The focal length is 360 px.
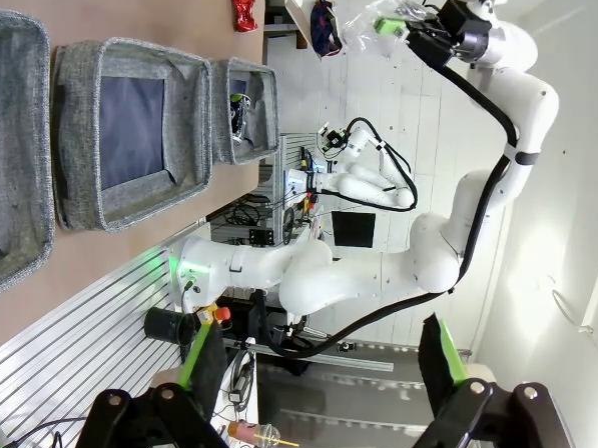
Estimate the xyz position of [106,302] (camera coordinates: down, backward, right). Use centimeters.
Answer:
(15.8, -66.1, -39.3)

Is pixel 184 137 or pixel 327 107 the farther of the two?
pixel 327 107

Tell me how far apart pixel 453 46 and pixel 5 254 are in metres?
0.609

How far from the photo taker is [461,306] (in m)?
3.541

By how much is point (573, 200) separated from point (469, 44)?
235.2cm

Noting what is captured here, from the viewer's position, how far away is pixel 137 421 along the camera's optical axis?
86mm

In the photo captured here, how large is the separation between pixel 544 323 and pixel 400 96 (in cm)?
244.6

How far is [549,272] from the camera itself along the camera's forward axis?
2.304 metres

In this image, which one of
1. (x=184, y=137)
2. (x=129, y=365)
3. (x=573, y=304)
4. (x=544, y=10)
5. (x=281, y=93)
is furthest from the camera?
(x=281, y=93)

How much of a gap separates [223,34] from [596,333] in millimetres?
2424

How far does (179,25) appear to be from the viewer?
565 millimetres

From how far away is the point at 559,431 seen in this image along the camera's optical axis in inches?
2.70

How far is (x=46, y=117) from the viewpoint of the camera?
0.254 metres

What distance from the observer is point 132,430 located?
0.085m

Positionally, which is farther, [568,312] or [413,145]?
[413,145]

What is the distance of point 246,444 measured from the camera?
3.624ft

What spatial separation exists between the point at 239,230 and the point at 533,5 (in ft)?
11.078

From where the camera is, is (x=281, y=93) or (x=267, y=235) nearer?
(x=267, y=235)

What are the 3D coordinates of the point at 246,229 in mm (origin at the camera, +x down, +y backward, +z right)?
(32, -2139, -308)

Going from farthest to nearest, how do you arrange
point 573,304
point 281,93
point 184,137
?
point 281,93, point 573,304, point 184,137

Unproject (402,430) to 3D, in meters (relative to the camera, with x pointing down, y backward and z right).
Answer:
(1.846, -2.805, 0.925)

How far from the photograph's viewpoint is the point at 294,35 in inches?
136.96

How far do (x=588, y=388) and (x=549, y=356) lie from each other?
558 millimetres
